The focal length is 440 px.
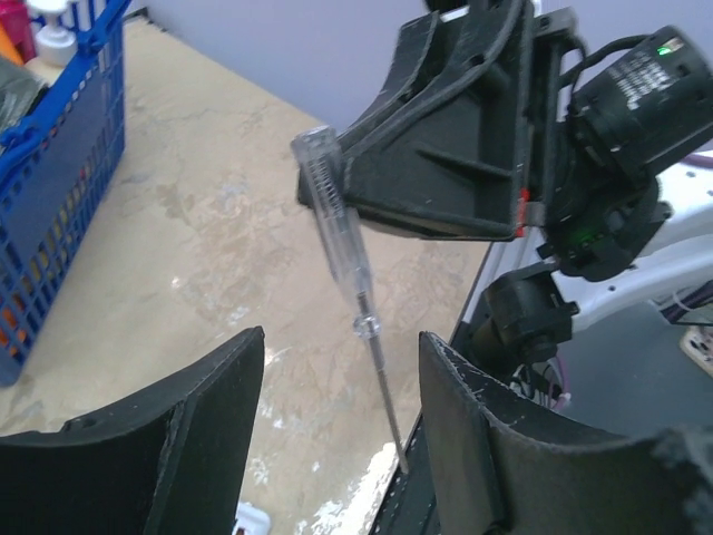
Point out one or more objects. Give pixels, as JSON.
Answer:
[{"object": "clear-handled screwdriver", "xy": [335, 223]}]

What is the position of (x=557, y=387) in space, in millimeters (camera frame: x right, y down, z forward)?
(237, 142, 527)

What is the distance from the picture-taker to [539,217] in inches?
6.98

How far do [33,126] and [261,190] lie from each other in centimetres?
31.6

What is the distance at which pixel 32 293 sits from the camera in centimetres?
36.8

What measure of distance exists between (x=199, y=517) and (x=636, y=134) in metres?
0.241

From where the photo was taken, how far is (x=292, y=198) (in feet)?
1.961

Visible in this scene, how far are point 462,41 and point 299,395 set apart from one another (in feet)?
1.200

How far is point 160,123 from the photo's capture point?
60.9 cm

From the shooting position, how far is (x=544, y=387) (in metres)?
0.520

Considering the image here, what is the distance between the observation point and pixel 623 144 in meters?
0.218

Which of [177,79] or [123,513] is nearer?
[123,513]

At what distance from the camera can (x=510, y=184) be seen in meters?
0.166

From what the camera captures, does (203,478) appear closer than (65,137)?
Yes

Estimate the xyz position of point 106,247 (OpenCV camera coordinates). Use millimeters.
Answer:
(-284, -25, 475)

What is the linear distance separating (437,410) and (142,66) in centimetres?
75.2

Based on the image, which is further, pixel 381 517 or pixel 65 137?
pixel 381 517

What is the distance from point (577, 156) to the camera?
243mm
